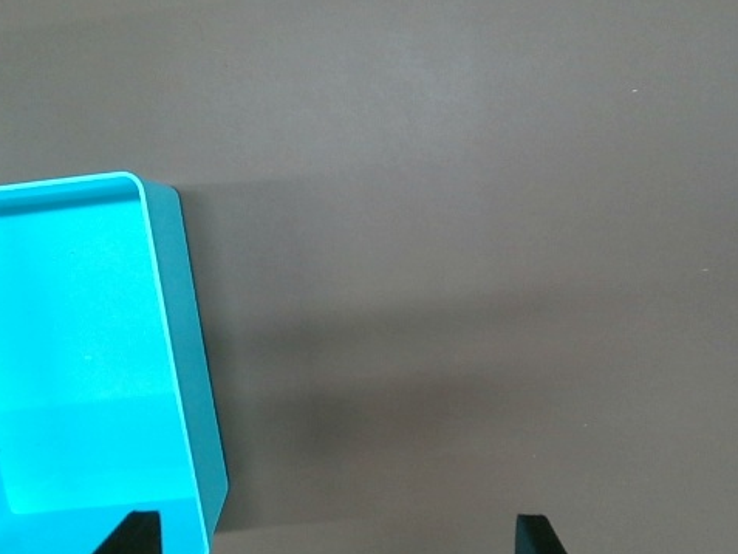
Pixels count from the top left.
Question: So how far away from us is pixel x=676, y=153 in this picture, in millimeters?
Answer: 513 millimeters

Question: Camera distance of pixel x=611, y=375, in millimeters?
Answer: 549 millimeters

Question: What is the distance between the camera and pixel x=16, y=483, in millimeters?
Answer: 571 millimeters

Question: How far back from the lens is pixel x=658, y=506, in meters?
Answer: 0.572 meters

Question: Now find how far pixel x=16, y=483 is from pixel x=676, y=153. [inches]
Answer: 26.7 inches

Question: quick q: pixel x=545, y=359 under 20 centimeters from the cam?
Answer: no

